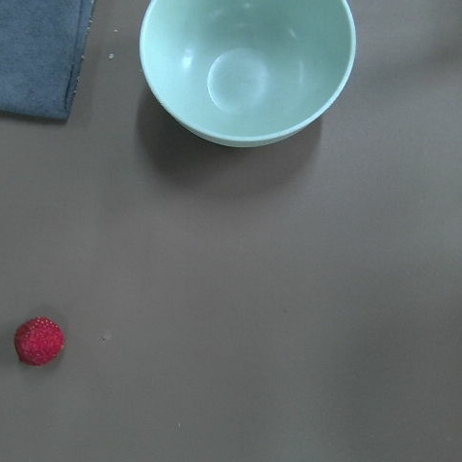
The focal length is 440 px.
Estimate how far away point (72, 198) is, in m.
0.328
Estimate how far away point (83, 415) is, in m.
0.302
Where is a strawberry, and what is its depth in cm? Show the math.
Location: (39, 341)
Edges: (31, 320), (48, 363)
Span in the image = √((48 − 31)² + (363 − 320)²) = 46 px
Physical span ≈ 3.0 cm
Depth = focal length × physical span / span in the image = 440 × 3.0 / 46 = 28.7 cm
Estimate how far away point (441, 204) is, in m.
0.308
